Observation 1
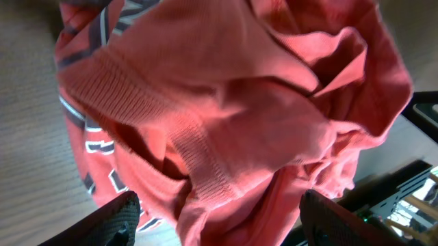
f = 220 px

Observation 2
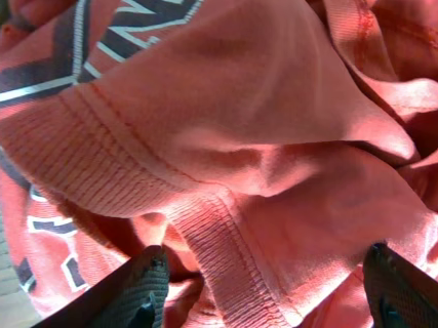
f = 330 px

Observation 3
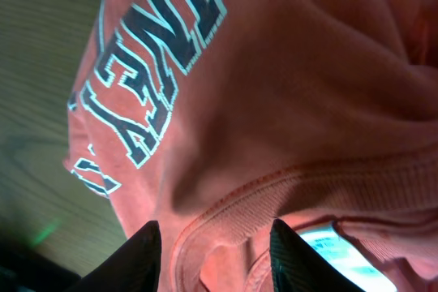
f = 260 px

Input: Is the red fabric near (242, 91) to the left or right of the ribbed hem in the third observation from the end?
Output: right
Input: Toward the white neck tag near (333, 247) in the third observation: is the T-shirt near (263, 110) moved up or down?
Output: down
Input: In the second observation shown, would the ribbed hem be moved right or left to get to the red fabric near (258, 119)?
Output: right
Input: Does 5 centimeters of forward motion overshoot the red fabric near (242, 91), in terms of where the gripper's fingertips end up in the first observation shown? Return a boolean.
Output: True
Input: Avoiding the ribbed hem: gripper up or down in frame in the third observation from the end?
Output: down
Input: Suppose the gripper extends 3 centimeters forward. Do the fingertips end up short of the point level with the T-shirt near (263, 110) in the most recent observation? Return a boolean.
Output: False
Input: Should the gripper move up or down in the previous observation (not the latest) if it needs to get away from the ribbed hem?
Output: down
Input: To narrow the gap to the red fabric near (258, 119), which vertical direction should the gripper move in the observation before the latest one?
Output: up
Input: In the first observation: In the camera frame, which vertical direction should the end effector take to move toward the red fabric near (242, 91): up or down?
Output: up
